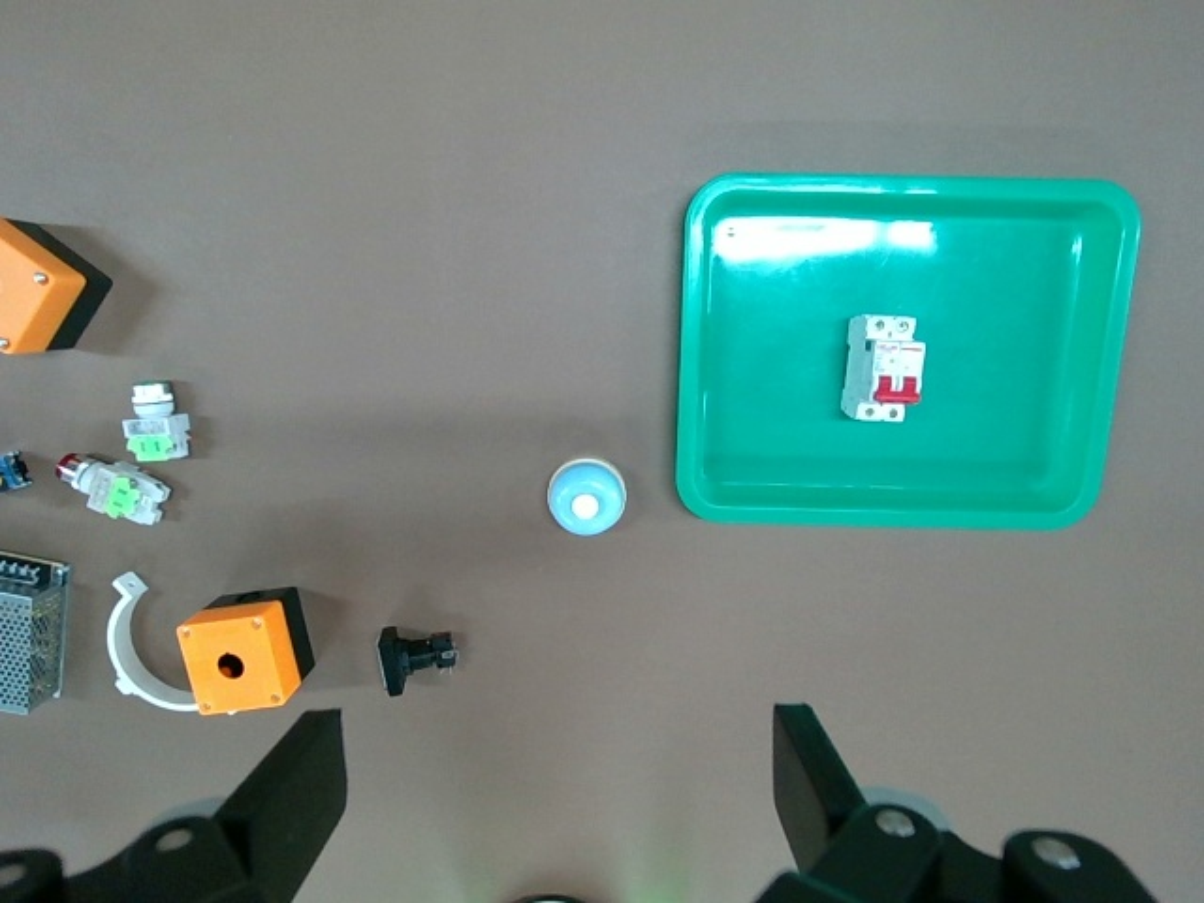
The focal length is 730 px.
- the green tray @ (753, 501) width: 33.4 centimeters
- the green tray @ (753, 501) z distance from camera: 57.9 centimeters
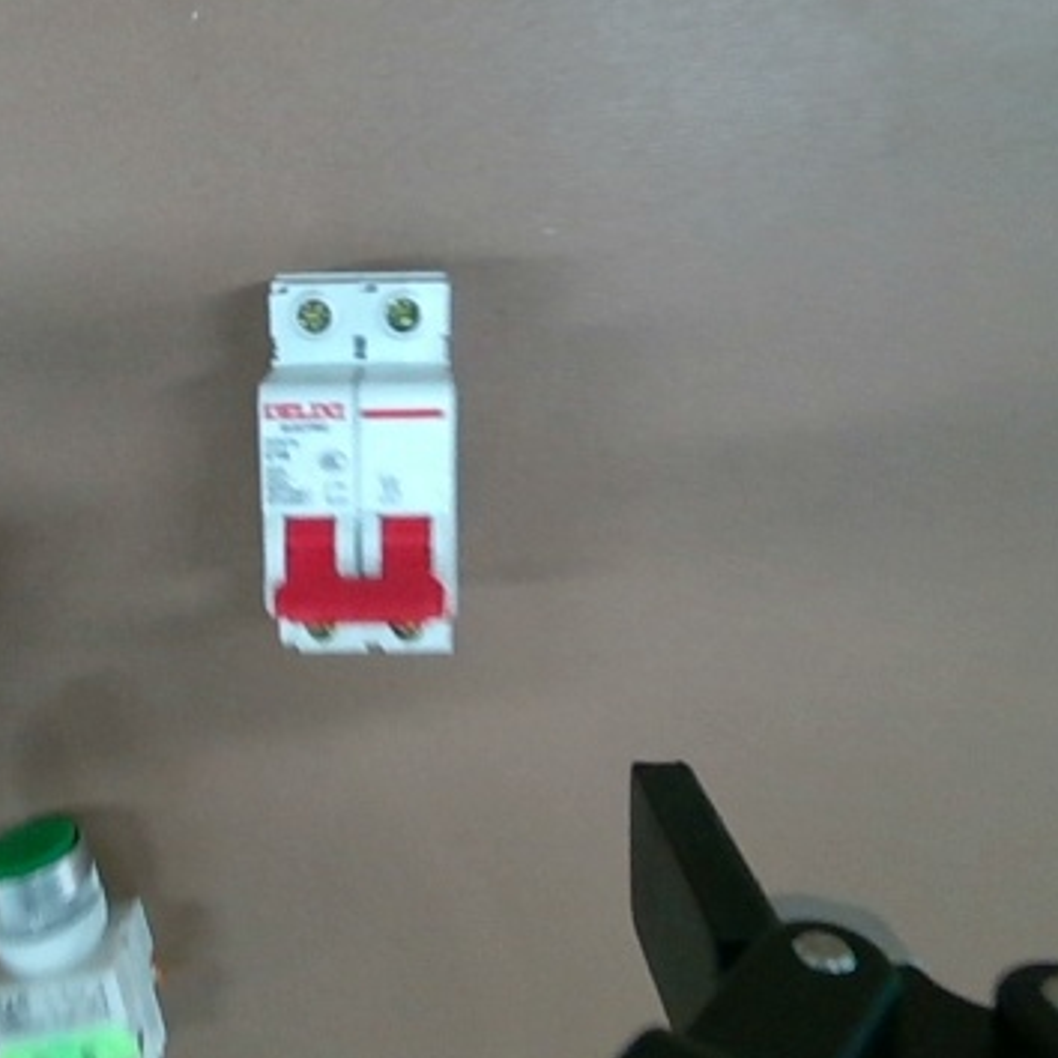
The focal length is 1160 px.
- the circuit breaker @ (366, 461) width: 3.6 centimeters
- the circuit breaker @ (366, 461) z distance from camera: 21.3 centimeters
